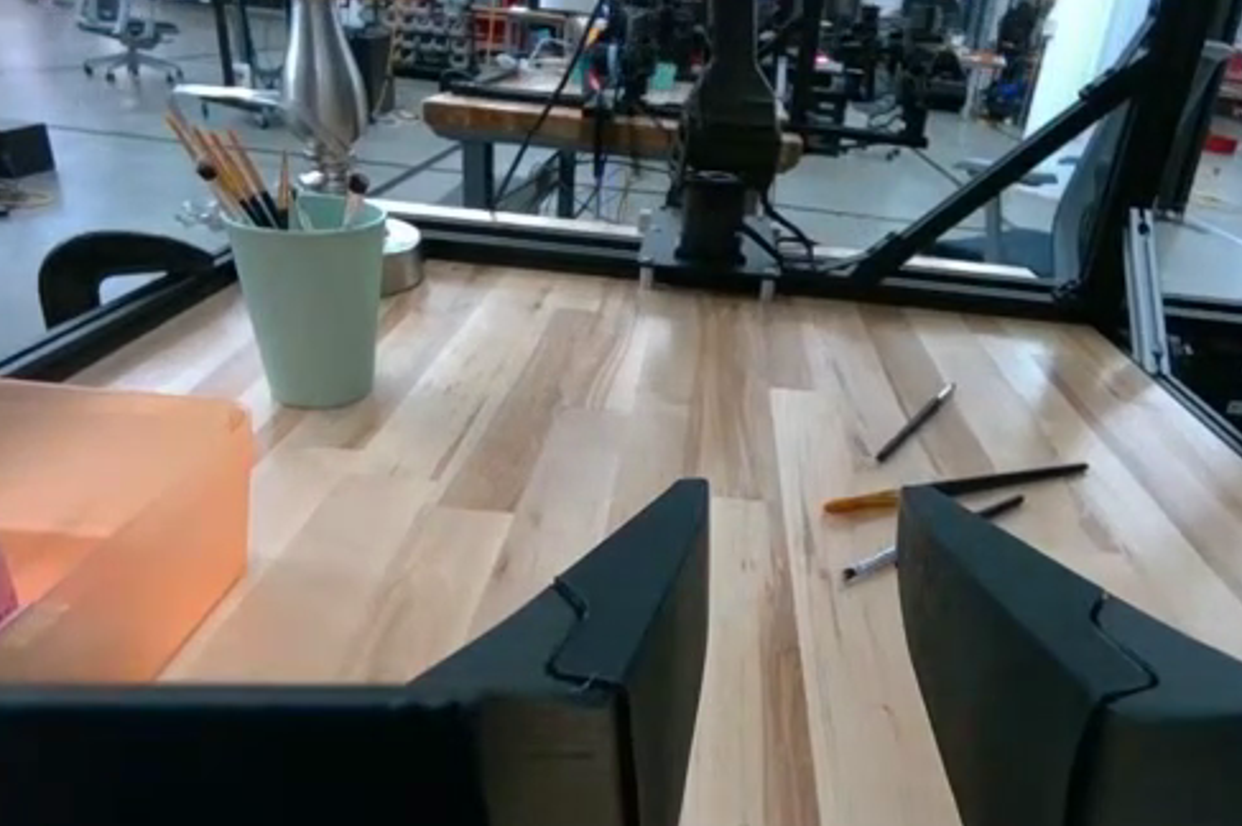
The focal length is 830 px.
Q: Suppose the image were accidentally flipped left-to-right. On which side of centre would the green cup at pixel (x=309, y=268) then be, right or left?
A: right
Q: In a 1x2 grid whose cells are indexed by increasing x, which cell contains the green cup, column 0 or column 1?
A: column 0
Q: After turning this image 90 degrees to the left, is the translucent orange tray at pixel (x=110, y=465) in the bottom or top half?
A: bottom
